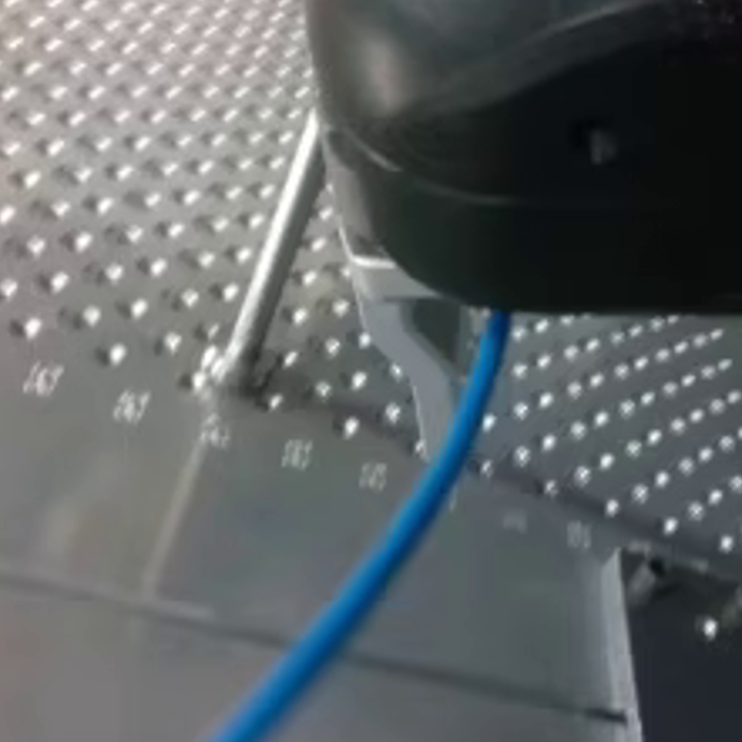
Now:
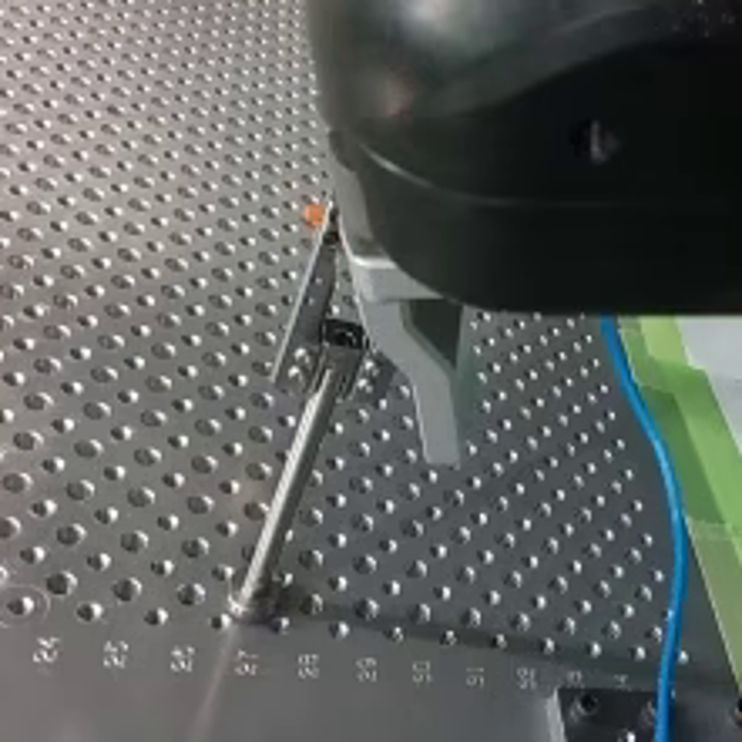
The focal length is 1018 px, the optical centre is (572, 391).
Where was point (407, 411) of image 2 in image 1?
hidden
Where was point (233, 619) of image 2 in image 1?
[209, 381]
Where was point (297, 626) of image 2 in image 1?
[291, 409]
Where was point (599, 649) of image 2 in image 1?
[674, 527]
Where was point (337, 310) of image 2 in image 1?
hidden
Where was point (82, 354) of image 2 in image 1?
[88, 96]
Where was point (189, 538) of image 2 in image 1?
[173, 290]
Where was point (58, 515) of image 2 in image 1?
[12, 226]
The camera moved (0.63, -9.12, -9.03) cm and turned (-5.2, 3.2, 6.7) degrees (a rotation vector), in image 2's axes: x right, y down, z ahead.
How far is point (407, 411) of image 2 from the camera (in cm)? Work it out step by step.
In image 1: hidden, so can't triangulate
Depth ≈ 45.7 cm
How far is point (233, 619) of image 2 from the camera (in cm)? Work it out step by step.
In image 1: (209, 381)
Lens distortion: small
With the camera's turn undone = (209, 381) rotated by (5.2, -3.2, -6.7) degrees = (138, 334)
Parallax in y = 334 - 619 = -285 px
Pixels from centre = 334 - 391 = -57 px
Depth = (focal length * move down - pixels from centre * move ahead) / parallax = (1018 * (-9.12) - (-57) * (-9.03)) / (-285) = (-9284.16 - 514.71) / (-285) = -9798.87 / (-285) = 34.4 cm
